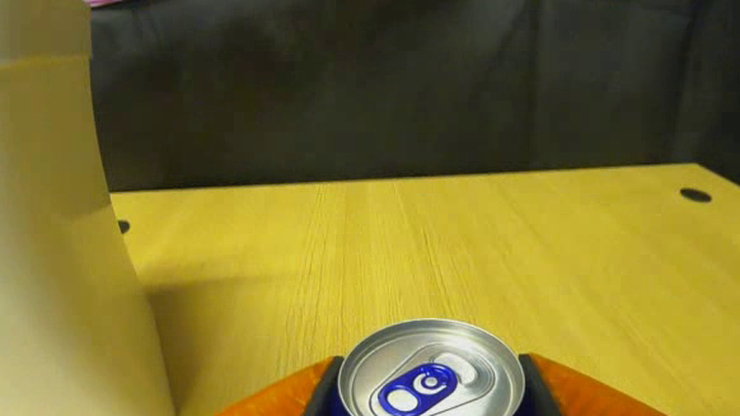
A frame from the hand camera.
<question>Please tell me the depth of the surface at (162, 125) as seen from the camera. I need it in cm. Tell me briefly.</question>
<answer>The surface at (162, 125) sits about 53 centimeters away.</answer>
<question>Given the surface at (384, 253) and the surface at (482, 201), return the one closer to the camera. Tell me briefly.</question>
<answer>The nearer one is the surface at (384, 253).</answer>
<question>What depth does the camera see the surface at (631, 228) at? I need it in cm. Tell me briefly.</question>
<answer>Roughly 40 centimeters.</answer>
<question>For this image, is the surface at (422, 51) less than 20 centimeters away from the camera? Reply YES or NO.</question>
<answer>NO.</answer>
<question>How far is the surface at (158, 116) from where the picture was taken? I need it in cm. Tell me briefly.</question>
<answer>Estimated at 52 centimeters.</answer>
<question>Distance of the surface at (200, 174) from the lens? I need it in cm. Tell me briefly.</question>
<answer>58 centimeters.</answer>
